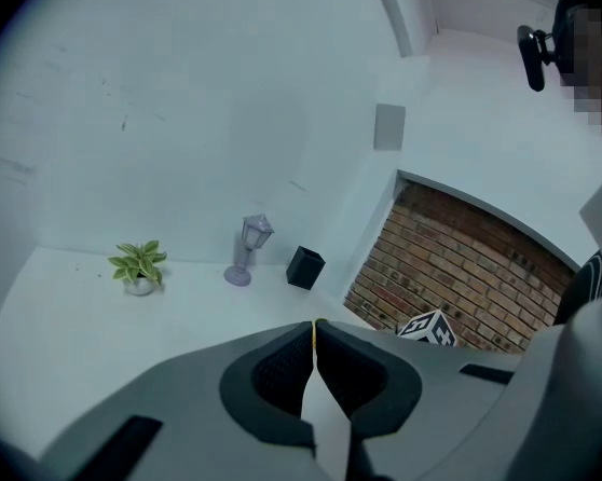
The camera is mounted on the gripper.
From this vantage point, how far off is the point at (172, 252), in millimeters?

Maybe 337 millimeters.

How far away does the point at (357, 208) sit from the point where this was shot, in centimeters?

The point at (357, 208) sits about 76.0 centimeters away.

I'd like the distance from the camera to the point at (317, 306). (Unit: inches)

That's 19.1 inches.

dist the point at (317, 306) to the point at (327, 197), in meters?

Close to 0.428 meters.

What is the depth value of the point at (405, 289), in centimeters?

Looks like 74.0 centimeters.

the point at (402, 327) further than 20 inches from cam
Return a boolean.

False

